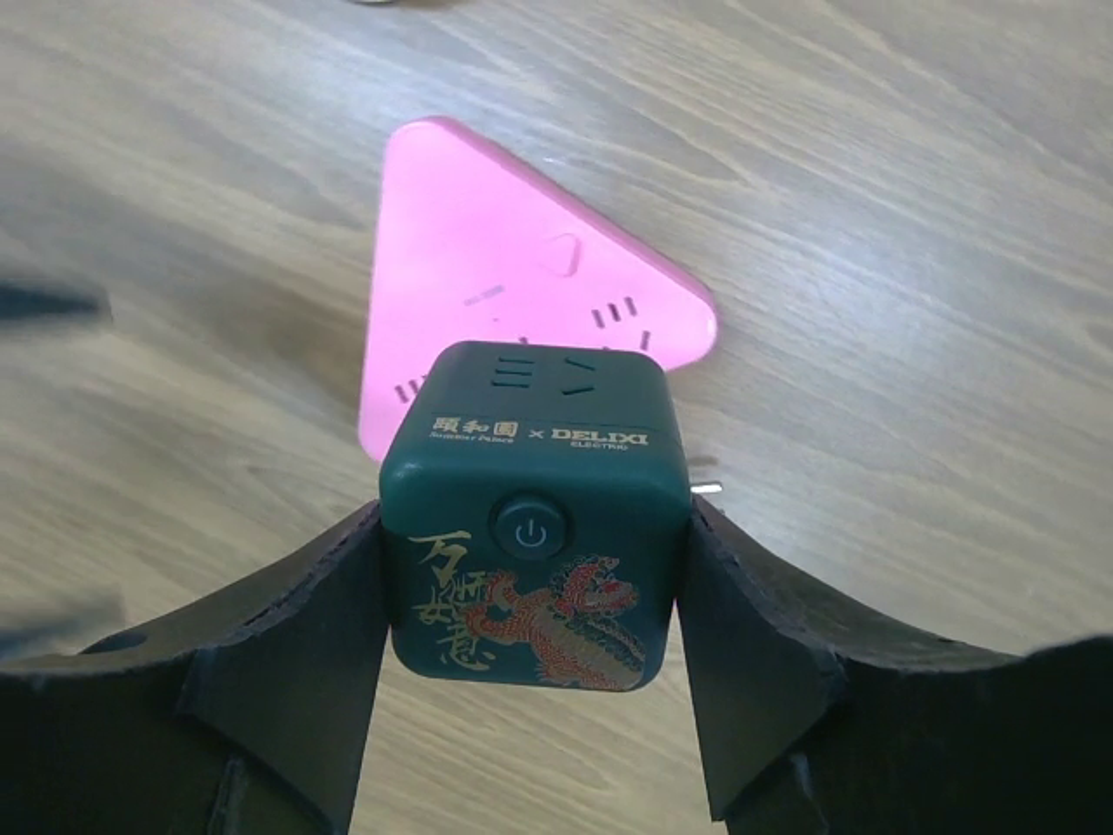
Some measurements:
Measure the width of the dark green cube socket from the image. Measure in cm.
5.5
